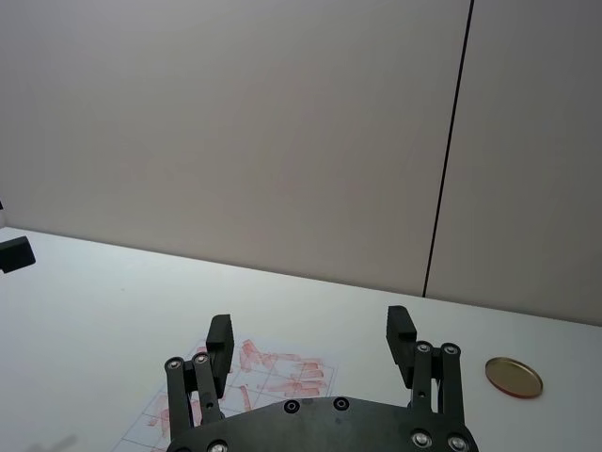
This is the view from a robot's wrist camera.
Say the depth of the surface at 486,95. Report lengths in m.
Roughly 0.539 m.
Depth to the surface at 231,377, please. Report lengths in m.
0.461 m from the camera.
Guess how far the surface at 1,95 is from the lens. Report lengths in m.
Approximately 0.721 m.
